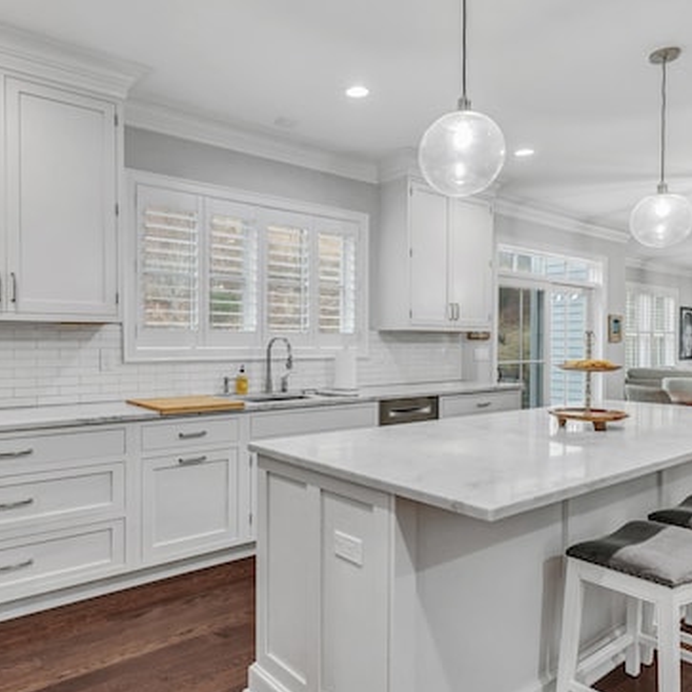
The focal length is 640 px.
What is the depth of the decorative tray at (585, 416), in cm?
252.6
